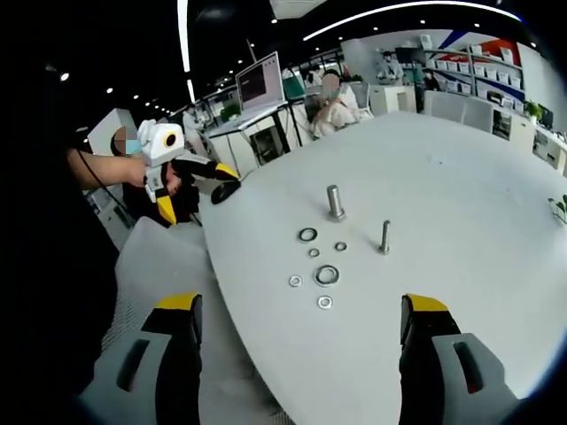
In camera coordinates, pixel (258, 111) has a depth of 27.6 in.
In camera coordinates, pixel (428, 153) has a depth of 16.7 in.
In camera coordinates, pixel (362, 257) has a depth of 10.1 in.
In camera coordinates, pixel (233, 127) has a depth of 26.0 in.
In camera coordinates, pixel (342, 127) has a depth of 75.0 in.
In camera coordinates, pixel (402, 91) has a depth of 91.8 in.
